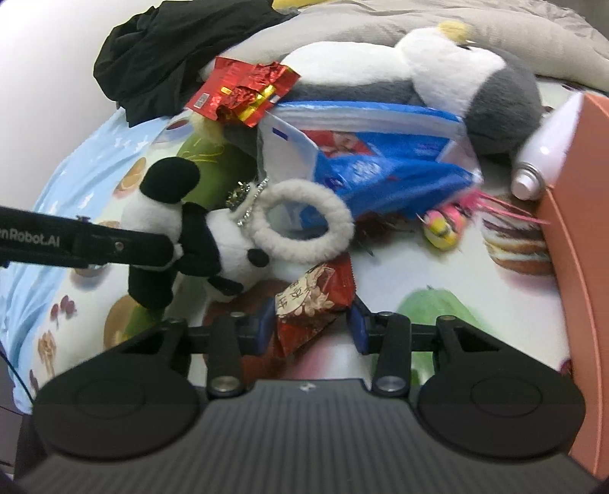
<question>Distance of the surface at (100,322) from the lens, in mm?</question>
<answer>216 millimeters</answer>
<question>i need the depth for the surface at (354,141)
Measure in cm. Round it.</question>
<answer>18 centimeters</answer>
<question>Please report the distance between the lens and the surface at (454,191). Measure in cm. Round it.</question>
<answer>18 centimeters</answer>
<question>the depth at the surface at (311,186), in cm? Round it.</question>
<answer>16 centimeters</answer>
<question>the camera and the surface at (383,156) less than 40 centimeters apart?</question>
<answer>yes</answer>
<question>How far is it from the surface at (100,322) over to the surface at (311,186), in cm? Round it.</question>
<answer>25 centimeters</answer>
